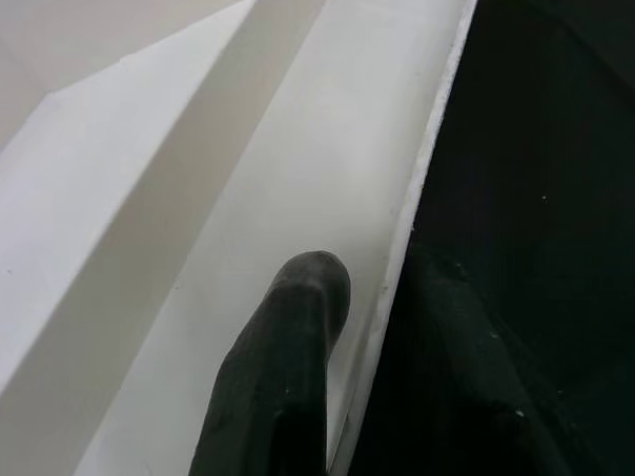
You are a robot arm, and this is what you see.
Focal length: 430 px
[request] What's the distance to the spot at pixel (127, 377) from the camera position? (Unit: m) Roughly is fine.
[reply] 0.14
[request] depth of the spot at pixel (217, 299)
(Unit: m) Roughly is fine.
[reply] 0.14
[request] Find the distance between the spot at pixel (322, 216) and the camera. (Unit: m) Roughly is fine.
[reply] 0.15
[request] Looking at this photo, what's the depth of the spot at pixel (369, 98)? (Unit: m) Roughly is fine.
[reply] 0.18
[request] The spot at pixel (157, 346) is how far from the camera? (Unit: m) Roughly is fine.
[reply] 0.14
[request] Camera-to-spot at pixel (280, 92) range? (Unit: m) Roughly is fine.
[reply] 0.20
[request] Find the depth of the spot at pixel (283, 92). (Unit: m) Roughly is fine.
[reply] 0.20
